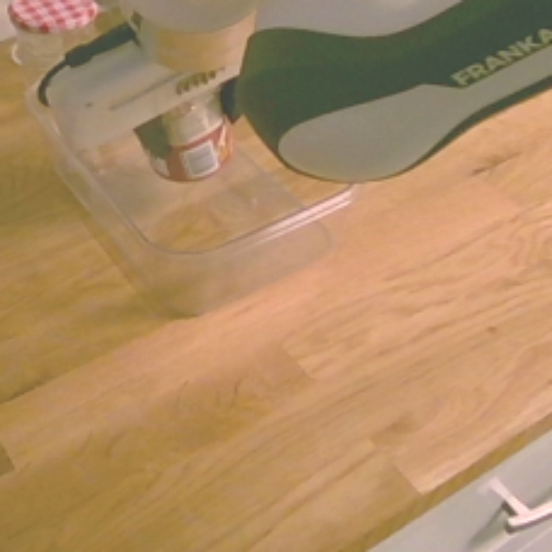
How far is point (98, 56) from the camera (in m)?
0.560
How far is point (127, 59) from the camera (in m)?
0.566
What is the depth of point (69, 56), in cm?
54.8
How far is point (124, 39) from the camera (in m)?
0.555
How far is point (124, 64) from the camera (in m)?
0.564
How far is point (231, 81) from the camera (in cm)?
67.9
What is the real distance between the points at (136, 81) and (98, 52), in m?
0.036
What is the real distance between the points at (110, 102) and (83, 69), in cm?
3.7
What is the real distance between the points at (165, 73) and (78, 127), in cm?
6.3
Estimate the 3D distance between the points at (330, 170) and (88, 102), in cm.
18.2
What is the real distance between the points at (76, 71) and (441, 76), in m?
0.243
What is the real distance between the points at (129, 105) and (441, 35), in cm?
26.6
